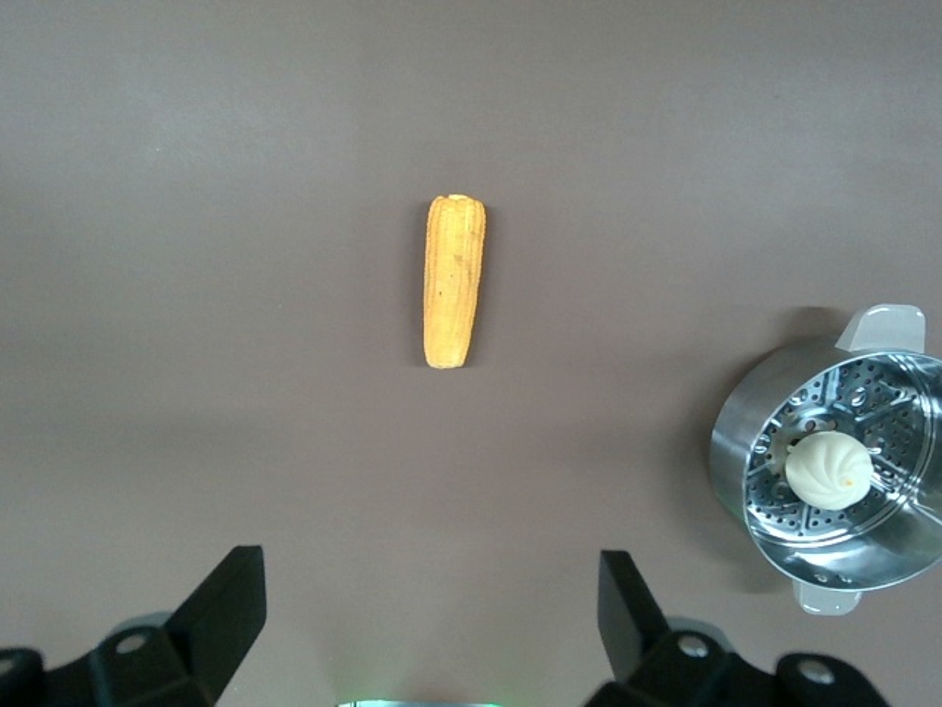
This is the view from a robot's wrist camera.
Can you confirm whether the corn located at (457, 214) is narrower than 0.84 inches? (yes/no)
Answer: No
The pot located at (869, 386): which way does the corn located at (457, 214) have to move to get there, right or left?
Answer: Right
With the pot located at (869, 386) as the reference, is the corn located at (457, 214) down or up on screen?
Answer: Up
